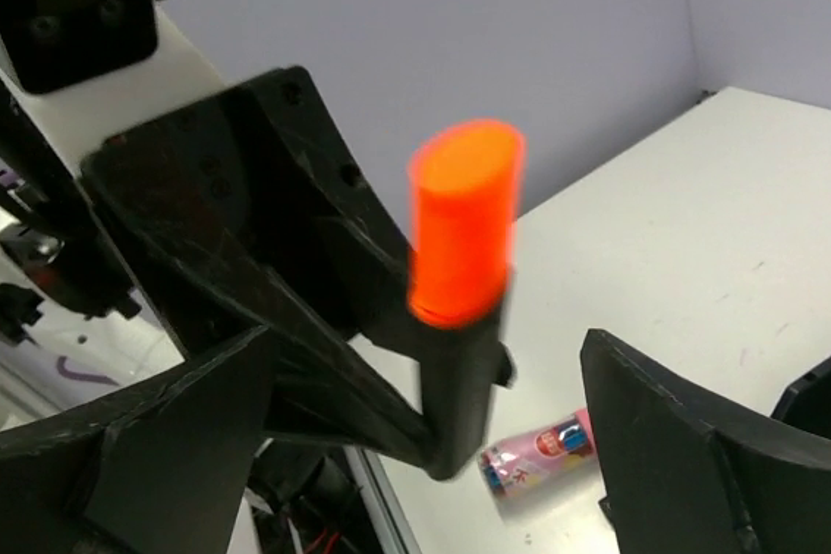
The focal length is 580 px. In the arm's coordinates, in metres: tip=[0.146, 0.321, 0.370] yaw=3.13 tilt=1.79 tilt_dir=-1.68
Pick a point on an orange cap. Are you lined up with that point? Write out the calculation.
Orange cap: pixel (466, 170)
Going straight down, the gripper lands: below the image
Error right in the image ~ 0.030 m
Error up in the image ~ -0.012 m (measured in the arm's xy plane; from this camera angle, the point appears above the landing spot)
Image right, in the arm's axes = (cos(yaw), sin(yaw)) = (cos(3.13), sin(3.13)) = (-1.000, 0.012)
Image up, in the arm's axes = (-sin(yaw), cos(yaw)) = (-0.012, -1.000)
Move = error right * image right + error up * image up = 0.030 * (-1.000, 0.012) + (-0.012) * (-0.012, -1.000) = (-0.030, 0.012) m
New position = tip + move = (0.146, 0.321) + (-0.030, 0.012) = (0.116, 0.333) m
Length of the move = sqrt((-0.030)**2 + 0.012**2) = 0.032 m
Lined up (within 0.02 m)? 0.032 >= 0.02, so no
